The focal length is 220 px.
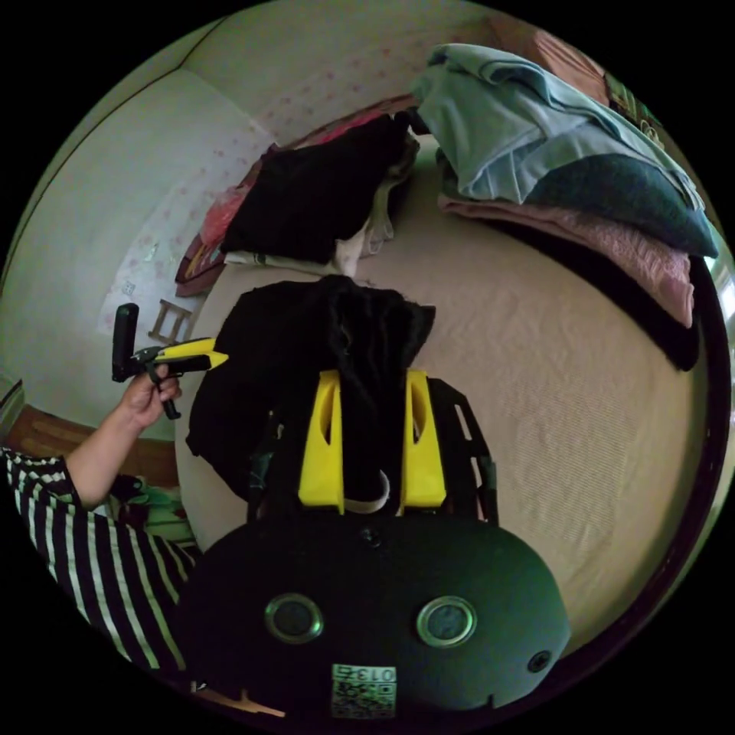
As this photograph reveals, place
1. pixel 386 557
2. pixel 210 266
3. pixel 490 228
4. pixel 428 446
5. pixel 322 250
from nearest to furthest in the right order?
pixel 386 557, pixel 428 446, pixel 490 228, pixel 322 250, pixel 210 266

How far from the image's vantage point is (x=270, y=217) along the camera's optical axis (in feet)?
0.88

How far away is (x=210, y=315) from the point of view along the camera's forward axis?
46.9cm

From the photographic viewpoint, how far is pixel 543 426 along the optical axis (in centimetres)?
13.3

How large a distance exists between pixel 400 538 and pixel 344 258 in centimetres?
26.9

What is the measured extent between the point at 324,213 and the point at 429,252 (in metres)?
0.14

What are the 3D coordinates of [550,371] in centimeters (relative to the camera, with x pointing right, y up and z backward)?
(14.6, 0.2, -13.9)

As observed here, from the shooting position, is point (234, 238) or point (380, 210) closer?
point (380, 210)

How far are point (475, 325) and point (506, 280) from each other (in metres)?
0.06

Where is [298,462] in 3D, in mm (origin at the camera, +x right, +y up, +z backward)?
(-25, -31, -71)

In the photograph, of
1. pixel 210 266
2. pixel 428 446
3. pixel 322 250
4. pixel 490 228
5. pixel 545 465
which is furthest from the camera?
pixel 210 266

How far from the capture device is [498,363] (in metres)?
0.16

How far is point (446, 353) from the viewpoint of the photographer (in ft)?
0.60

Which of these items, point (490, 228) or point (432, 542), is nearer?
point (432, 542)

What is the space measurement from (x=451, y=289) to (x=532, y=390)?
0.391 ft

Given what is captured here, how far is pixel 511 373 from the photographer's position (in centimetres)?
15.5

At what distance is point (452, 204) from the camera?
7.39 inches

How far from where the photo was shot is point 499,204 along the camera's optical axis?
14.4cm

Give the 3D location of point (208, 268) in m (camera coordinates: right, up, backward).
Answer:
(-0.886, 0.582, -0.918)

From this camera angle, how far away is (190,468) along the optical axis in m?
0.37

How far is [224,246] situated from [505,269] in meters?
0.49

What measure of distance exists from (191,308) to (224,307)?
1522mm

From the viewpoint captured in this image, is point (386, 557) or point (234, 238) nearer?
point (386, 557)
